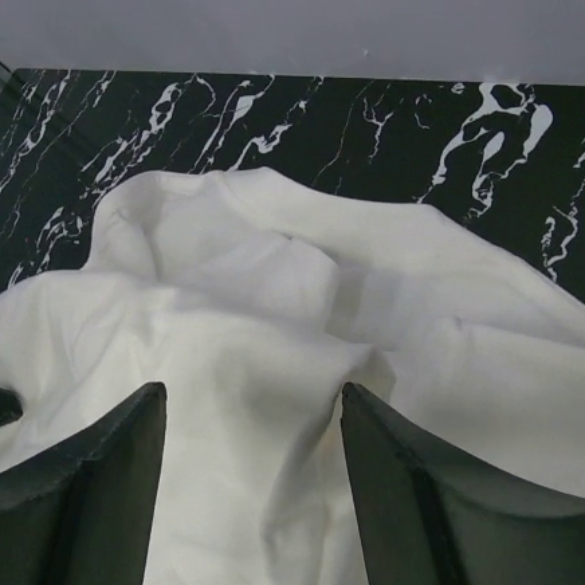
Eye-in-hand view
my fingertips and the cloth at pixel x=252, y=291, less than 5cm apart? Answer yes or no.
no
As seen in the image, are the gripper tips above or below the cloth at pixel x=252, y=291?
below
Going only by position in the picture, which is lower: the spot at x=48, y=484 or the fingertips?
the spot at x=48, y=484
